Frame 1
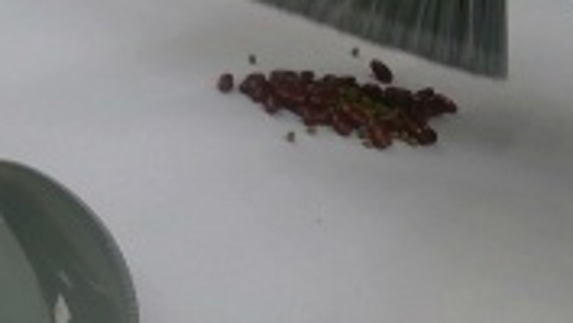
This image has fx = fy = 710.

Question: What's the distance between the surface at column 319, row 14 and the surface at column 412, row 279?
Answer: about 0.128 m

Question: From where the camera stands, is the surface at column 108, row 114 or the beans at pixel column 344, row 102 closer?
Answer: the surface at column 108, row 114

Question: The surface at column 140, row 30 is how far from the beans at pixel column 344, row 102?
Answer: about 0.125 m

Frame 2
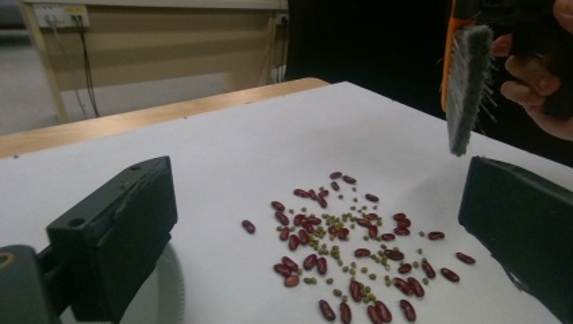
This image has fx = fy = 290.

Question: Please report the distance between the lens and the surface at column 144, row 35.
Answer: about 1.353 m

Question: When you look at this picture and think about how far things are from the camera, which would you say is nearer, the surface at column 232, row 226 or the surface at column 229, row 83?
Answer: the surface at column 232, row 226

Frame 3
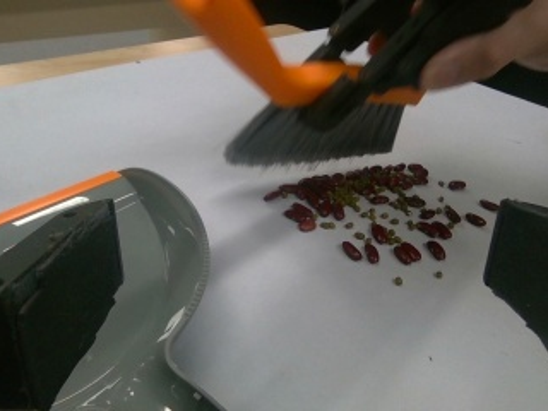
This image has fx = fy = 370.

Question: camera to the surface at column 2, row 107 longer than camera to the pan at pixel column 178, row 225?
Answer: yes

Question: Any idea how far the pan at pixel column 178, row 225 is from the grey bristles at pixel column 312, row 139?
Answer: about 0.103 m

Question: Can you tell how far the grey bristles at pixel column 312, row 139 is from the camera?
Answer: about 0.247 m

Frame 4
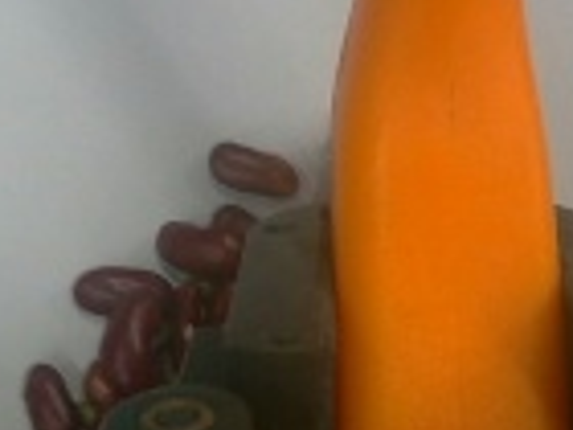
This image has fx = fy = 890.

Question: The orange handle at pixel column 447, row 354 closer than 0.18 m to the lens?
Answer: yes

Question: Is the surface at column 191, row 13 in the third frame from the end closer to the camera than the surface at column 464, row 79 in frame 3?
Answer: no

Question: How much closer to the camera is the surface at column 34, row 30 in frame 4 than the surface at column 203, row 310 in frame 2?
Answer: 0.043 m

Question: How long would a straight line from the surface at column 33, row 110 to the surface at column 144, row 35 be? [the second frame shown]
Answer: about 0.940 m

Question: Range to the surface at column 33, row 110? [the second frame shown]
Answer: about 1.701 m

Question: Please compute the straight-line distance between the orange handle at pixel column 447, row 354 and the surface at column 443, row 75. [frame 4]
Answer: about 0.024 m

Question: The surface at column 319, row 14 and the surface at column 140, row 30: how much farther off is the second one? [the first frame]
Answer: about 0.079 m

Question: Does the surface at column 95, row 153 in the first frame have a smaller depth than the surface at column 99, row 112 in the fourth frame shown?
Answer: no

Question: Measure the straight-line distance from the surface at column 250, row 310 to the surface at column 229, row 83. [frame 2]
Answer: about 1.646 m

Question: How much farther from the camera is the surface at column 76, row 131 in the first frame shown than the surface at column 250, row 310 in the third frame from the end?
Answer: 0.099 m

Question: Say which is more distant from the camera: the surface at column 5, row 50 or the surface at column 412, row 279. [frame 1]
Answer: the surface at column 5, row 50

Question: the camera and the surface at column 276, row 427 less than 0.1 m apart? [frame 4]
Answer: yes

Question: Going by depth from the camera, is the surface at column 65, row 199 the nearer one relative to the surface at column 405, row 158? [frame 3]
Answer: yes

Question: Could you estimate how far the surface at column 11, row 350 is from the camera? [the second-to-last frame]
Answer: about 0.059 m

